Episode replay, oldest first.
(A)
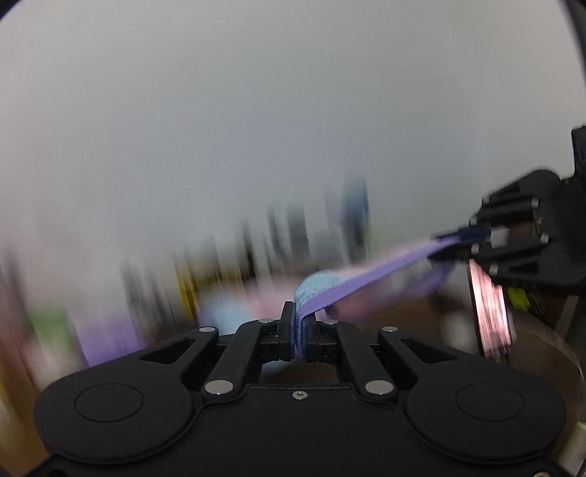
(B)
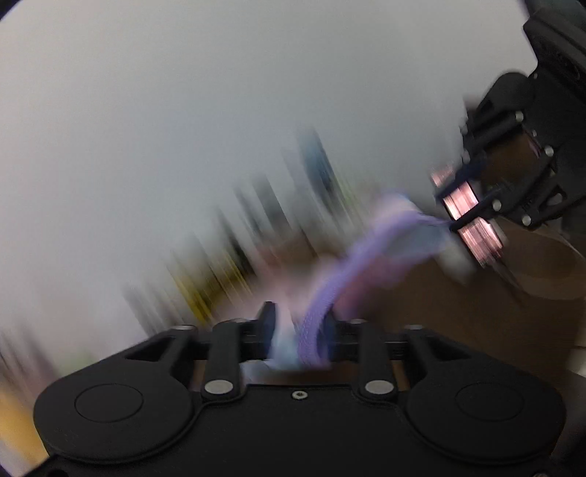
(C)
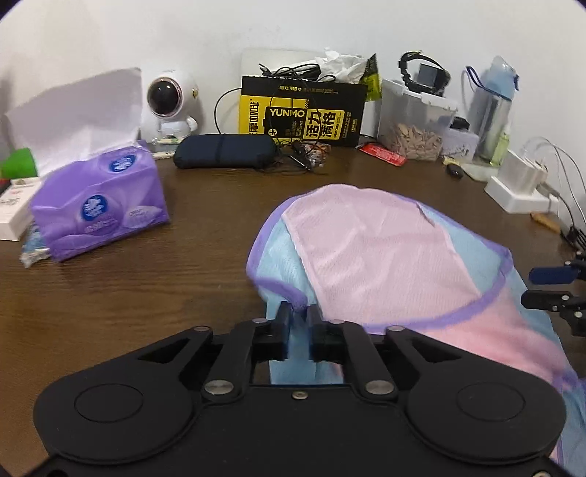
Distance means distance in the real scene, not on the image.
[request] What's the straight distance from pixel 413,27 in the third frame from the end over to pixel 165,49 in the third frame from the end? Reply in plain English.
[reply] It comes to 81.2 cm.
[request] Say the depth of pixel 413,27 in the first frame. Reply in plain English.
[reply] I'd say 68.3 cm.
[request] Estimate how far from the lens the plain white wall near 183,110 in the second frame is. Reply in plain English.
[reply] The camera is 62.0 cm from the plain white wall near 183,110 in the second frame.
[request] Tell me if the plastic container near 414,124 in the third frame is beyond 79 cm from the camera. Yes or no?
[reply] no
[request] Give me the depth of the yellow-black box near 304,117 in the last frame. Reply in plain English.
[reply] Looks like 38.8 cm.
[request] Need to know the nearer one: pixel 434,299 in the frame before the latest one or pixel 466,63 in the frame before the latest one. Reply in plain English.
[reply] Pixel 434,299 in the frame before the latest one.
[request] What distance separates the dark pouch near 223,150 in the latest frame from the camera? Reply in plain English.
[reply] Roughly 34.5 cm from the viewpoint.
